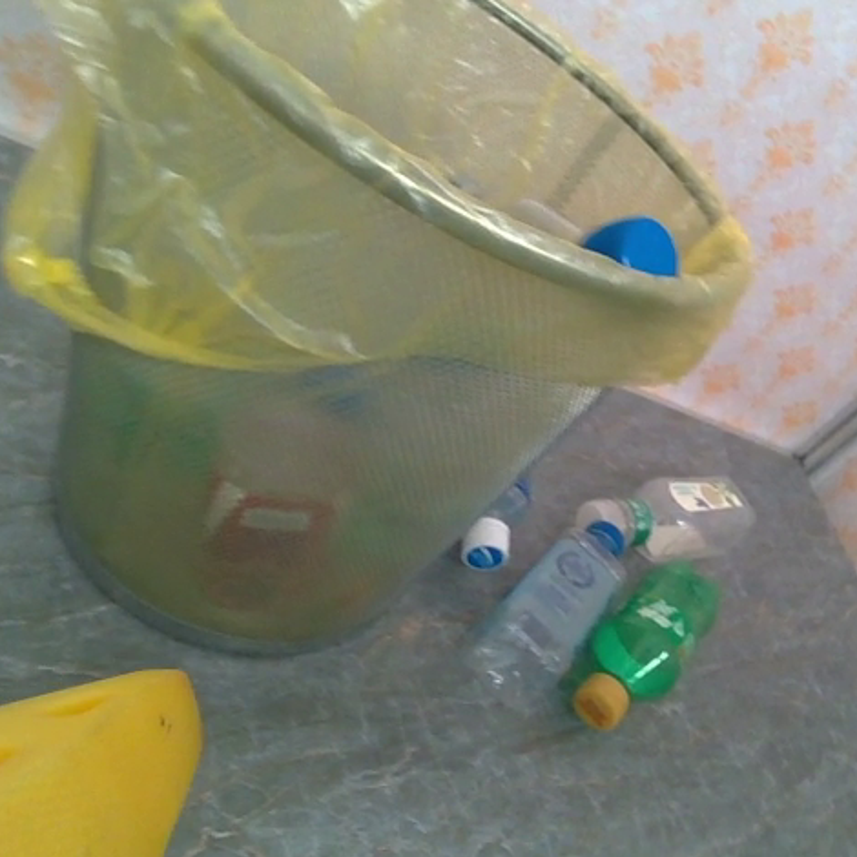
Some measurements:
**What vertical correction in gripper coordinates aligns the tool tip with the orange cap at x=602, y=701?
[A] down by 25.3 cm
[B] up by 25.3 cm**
[A] down by 25.3 cm

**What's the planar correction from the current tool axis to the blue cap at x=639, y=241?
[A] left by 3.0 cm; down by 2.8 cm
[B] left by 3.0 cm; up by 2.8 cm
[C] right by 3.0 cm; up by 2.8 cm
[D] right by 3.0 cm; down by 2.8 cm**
[C] right by 3.0 cm; up by 2.8 cm

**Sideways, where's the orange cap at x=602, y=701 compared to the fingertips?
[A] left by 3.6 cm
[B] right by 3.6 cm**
[B] right by 3.6 cm

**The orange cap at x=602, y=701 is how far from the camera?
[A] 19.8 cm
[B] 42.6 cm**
[B] 42.6 cm

